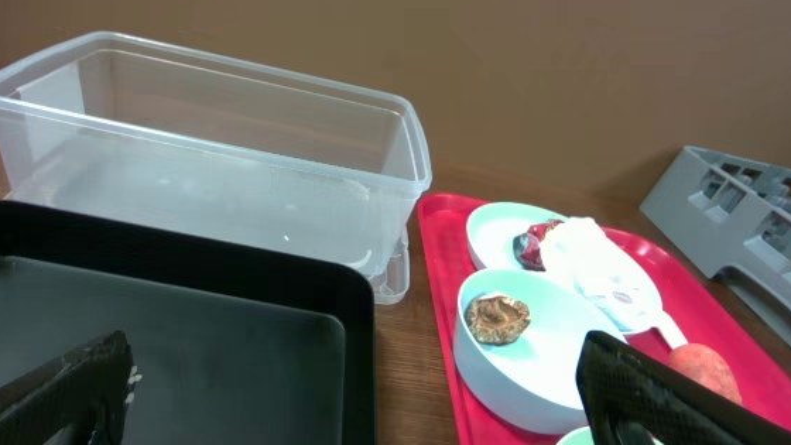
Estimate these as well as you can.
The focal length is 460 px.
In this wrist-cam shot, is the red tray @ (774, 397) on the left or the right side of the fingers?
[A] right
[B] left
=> [A]
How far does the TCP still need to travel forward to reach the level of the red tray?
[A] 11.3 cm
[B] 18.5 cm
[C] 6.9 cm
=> [B]
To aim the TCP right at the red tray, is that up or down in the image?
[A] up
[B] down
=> [B]
